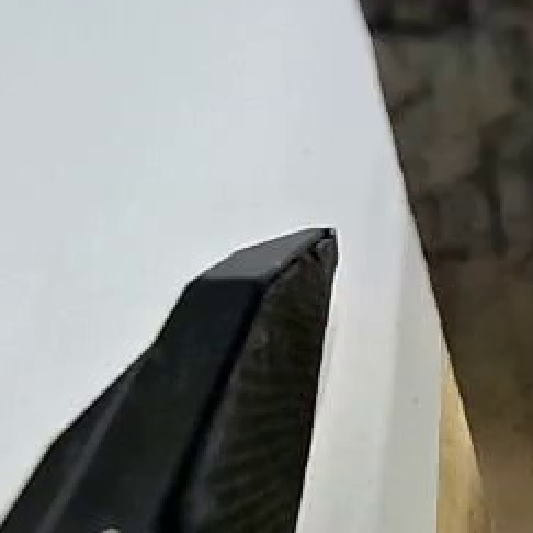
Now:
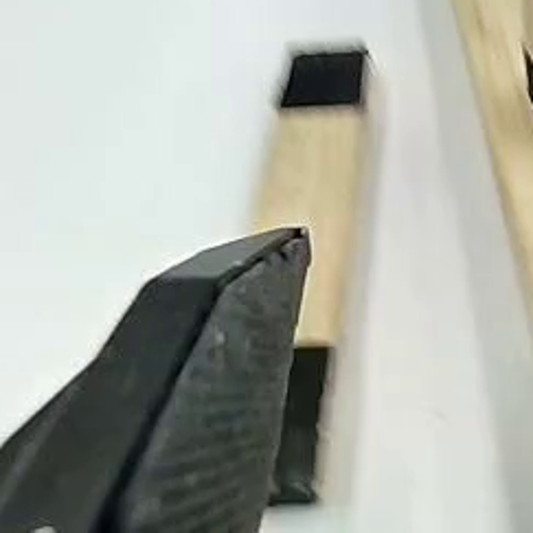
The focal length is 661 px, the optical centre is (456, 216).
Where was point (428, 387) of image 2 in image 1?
out of view
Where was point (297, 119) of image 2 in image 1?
hidden
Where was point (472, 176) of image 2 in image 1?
[409, 517]
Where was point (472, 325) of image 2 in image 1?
out of view
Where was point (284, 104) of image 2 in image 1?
hidden
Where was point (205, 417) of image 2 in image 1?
on the gripper
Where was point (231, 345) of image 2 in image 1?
on the gripper
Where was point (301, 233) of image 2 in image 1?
on the gripper
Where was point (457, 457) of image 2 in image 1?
out of view
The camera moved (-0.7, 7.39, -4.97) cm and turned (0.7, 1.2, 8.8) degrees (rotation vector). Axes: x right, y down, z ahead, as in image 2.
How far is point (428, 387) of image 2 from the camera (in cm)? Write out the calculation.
Same point in image 1: out of view, so can't triangulate
Depth by eye ≈ 14.5 cm
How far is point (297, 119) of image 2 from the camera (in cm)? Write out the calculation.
Same point in image 1: hidden, so can't triangulate
Depth by eye ≈ 18.0 cm
